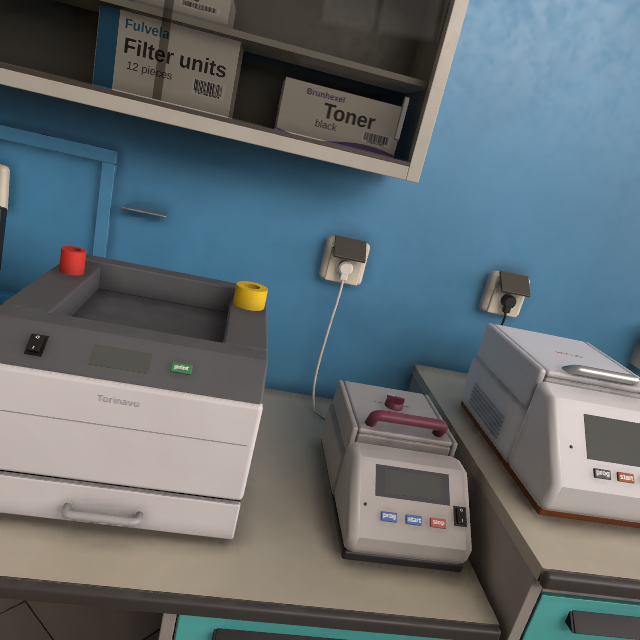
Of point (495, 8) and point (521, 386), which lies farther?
point (495, 8)

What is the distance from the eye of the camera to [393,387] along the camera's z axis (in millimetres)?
1545

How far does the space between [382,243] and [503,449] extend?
23.02 inches

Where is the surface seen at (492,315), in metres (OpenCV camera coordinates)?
(0.467, -0.012, 1.502)

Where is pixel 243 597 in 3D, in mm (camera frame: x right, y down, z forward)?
(-114, 415, 830)

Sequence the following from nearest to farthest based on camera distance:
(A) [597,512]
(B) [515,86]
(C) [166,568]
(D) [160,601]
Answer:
1. (D) [160,601]
2. (C) [166,568]
3. (A) [597,512]
4. (B) [515,86]

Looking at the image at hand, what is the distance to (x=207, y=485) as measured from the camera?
0.884 m

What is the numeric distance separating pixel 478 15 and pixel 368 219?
513mm

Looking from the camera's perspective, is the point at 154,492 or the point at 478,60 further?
the point at 478,60

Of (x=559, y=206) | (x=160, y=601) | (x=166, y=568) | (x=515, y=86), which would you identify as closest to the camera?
(x=160, y=601)

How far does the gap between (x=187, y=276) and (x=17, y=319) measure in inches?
15.91

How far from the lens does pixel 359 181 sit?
53.07 inches

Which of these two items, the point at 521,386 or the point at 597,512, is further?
the point at 521,386

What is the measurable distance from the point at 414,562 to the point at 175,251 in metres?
0.878

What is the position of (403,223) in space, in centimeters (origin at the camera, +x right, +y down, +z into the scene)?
(21.0, -24.2, 139.3)

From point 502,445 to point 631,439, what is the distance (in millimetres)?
225

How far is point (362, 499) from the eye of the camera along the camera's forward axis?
958 millimetres

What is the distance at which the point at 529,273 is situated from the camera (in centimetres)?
147.2

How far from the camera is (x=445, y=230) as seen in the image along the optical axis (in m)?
1.410

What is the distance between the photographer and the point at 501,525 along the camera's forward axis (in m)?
0.954

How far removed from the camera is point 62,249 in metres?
1.039

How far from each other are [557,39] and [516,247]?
19.25 inches

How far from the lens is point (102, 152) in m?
1.254
